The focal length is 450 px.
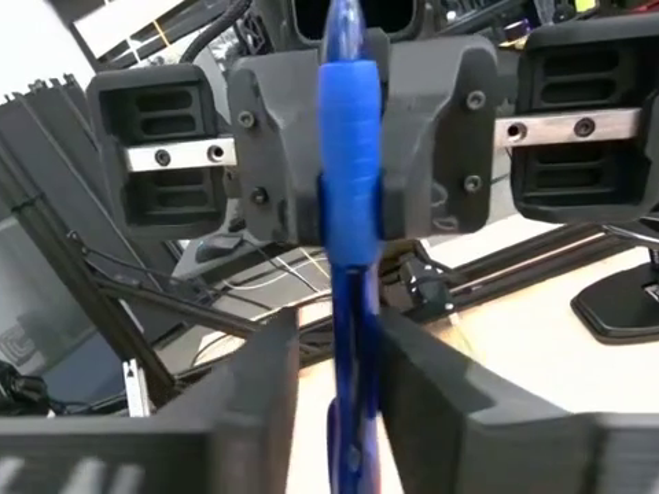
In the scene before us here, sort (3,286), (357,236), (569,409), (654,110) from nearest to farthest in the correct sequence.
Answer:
(357,236) → (654,110) → (569,409) → (3,286)

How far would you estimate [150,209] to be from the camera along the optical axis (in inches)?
6.48

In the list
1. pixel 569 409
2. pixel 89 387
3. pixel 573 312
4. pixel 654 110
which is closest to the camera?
pixel 654 110

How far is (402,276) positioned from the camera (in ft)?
1.849

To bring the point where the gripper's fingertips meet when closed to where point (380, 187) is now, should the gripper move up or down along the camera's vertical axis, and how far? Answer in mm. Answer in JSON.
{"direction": "up", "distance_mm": 31}

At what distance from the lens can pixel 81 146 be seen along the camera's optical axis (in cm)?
272.4

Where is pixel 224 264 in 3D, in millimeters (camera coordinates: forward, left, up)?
(904, 218, -35)

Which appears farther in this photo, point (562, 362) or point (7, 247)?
point (7, 247)

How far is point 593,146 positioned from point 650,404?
1.056 ft

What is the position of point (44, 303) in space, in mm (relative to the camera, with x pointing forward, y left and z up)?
(1707, 1154, -231)

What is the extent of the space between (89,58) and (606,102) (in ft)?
12.106

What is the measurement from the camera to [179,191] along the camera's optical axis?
16.3cm

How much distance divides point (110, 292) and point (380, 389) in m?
0.529

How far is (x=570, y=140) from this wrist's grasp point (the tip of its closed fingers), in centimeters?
10.3

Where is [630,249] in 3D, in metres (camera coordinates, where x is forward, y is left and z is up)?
(0.547, -0.353, -0.002)

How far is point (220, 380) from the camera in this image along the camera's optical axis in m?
0.066

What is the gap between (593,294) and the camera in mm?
489

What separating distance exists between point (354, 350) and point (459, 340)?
0.462 metres

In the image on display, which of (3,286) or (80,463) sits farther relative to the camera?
(3,286)

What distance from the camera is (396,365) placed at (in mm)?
85

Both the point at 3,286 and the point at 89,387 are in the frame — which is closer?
the point at 89,387

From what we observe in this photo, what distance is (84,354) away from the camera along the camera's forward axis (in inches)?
66.63

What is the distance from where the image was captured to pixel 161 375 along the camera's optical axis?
23.47 inches

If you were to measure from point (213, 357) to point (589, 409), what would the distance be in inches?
19.65

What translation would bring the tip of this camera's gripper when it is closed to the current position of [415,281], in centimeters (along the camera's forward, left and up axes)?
(45.7, -10.4, -2.5)

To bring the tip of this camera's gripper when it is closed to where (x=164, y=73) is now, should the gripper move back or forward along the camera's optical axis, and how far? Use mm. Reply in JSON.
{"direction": "forward", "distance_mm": 35}

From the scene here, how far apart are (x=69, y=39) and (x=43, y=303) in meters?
2.222
